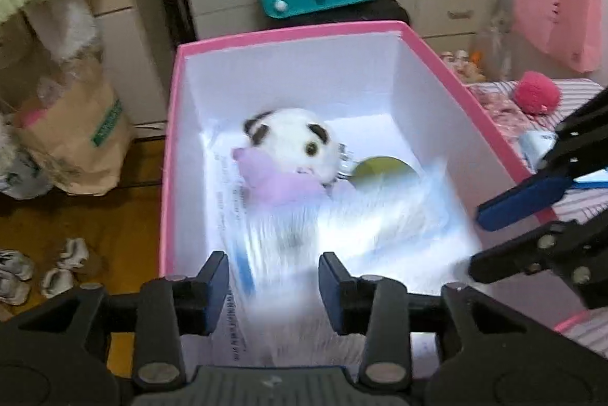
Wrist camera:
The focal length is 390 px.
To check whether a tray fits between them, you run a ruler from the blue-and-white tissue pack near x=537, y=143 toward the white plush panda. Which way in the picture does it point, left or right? left
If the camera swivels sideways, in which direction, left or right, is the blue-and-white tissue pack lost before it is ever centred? left
